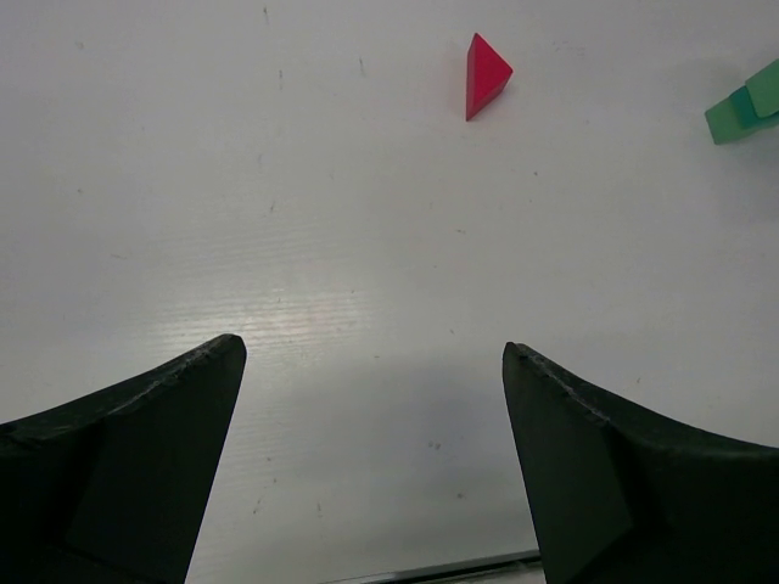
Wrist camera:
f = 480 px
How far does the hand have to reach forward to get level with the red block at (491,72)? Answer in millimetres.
270 millimetres
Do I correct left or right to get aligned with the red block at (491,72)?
Right
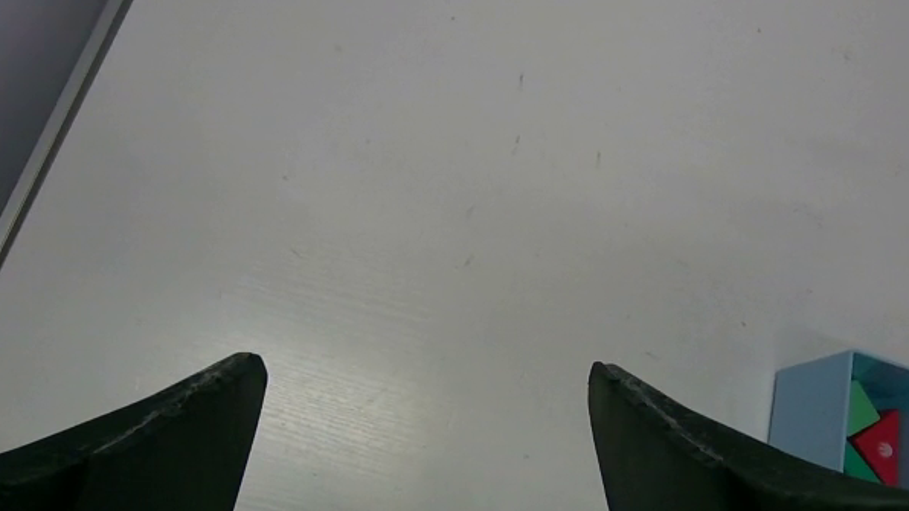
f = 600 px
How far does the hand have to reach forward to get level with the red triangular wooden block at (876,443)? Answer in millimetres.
94 millimetres
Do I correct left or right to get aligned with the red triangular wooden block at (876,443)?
Right
